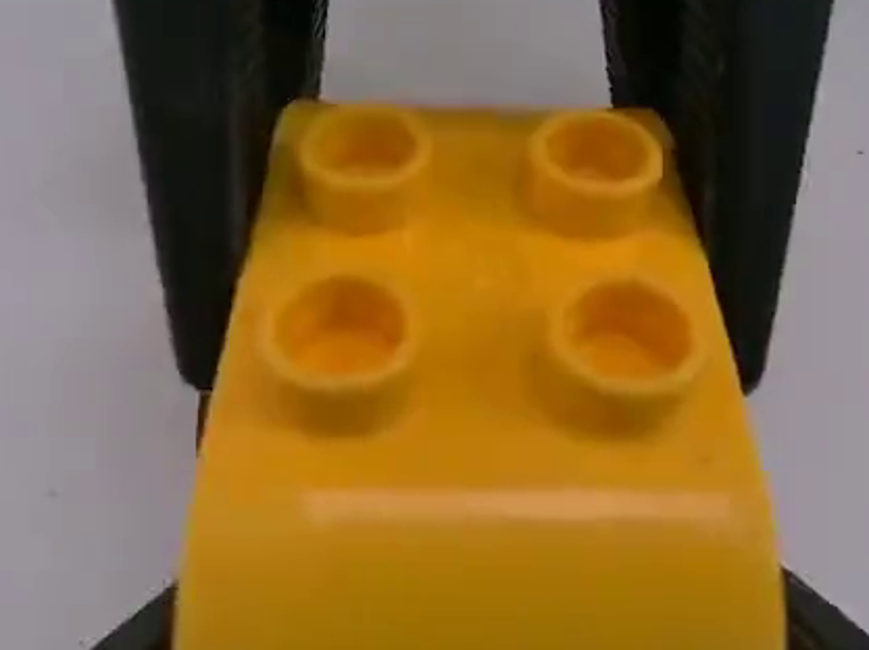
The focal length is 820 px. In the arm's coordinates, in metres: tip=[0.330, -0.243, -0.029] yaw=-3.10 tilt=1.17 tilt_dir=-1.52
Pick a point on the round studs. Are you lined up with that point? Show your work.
Round studs: at (624, 334)
Going straight down, the gripper lands at: (484, 607)
Offset right in the image ≈ 0.011 m
Offset up in the image ≈ 0.001 m
Image right, in the arm's axes = (cos(yaw), sin(yaw)) = (cos(-3.10), sin(-3.10)) = (-0.999, -0.042)
Image up, in the arm's axes = (-sin(yaw), cos(yaw)) = (0.042, -0.999)
Move = offset right × image right + offset up × image up = 0.011 × (-0.999, -0.042) + 0.001 × (0.042, -0.999) = (-0.011, -0.001) m
Target = tip + move = (0.330, -0.243) + (-0.011, -0.001) = (0.319, -0.244) m
Distance to move = √((-0.011)² + (-0.001)²) = 0.011 m
Lined up (within 0.02 m)? 0.011 < 0.02, so yes
